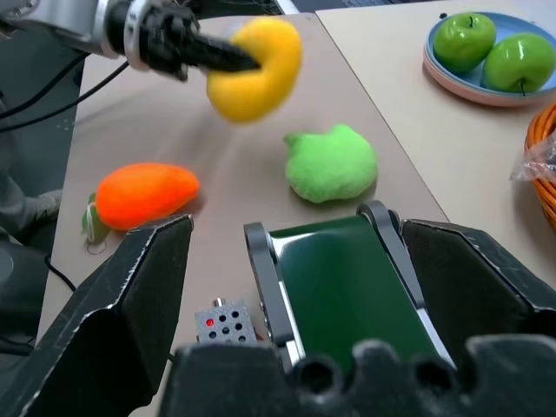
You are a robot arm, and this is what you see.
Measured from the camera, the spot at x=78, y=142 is 16.0 inches away.
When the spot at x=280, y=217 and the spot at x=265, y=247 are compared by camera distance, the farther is the spot at x=280, y=217.
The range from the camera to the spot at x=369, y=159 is 14.0 inches.
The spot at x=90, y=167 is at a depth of 15.0 inches.
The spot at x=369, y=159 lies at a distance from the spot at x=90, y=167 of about 12.0 inches.
